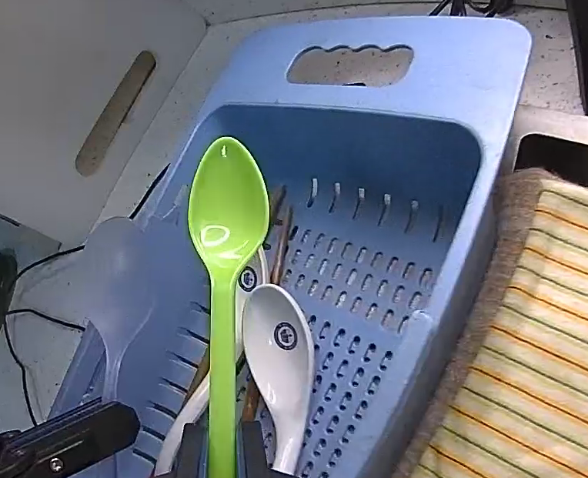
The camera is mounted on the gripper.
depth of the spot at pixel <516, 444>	6.3 in
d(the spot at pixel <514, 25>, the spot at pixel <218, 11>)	13.7 in
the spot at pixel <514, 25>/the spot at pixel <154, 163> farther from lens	the spot at pixel <154, 163>
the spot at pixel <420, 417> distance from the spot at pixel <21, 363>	15.9 in
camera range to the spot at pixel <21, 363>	16.2 in
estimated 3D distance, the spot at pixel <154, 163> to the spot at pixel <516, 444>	14.6 in
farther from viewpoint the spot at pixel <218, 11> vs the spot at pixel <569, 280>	the spot at pixel <218, 11>
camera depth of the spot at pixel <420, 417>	7.2 in
